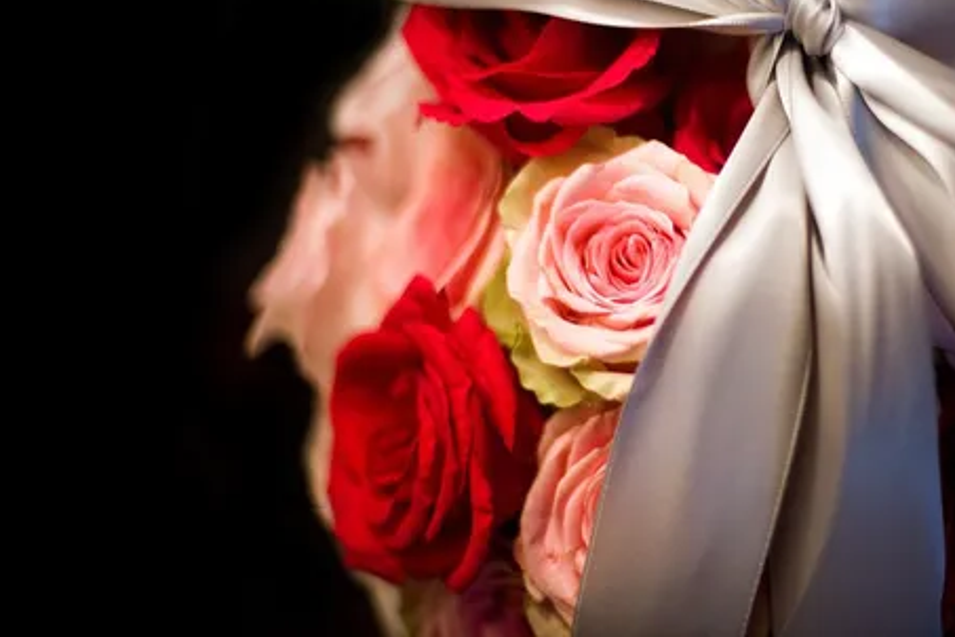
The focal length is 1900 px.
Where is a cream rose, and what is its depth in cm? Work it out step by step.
Position in the image: (595, 258)
Edges: (551, 403), (631, 140)
Size in pixels = √((631 − 551)² + (403 − 140)²) = 275 px
True size ≈ 5.5 cm
Depth = focal length × true size ÷ size in pixels = 1900 × 5.5 ÷ 275 = 38.0 cm
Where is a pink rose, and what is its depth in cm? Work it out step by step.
Position in the image: (380, 218)
Edges: (300, 361), (431, 91)
Size in pixels = √((431 − 300)² + (361 − 91)²) = 300 px
True size ≈ 6.8 cm
Depth = focal length × true size ÷ size in pixels = 1900 × 6.8 ÷ 300 = 43.1 cm
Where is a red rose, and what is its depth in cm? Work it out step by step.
Position in the image: (426, 444)
Edges: (420, 576), (429, 281)
Size in pixels = √((429 − 420)² + (576 − 281)²) = 295 px
True size ≈ 6.1 cm
Depth = focal length × true size ÷ size in pixels = 1900 × 6.1 ÷ 295 = 39.3 cm
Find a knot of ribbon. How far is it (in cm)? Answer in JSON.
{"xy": [812, 15], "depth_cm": 38.6}
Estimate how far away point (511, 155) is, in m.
0.41
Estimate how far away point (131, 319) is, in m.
0.52
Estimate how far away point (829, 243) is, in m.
0.37
